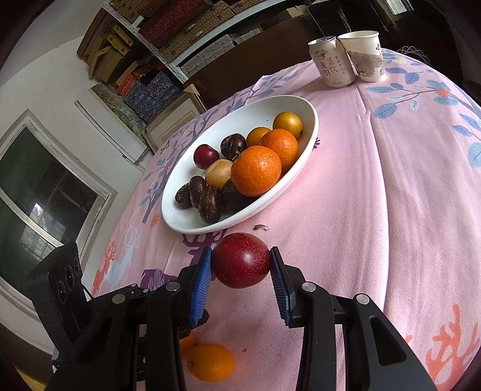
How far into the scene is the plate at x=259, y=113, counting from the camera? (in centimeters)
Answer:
Looks like 29.6 cm.
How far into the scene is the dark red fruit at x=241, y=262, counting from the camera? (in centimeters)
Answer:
Looks like 10.5 cm.
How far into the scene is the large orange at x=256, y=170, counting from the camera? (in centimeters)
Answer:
Looks like 14.2 cm.
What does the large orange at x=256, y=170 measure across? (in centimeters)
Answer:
I'd put it at 4.4 cm.
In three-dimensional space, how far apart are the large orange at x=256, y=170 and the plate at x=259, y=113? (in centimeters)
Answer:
~20.5 cm
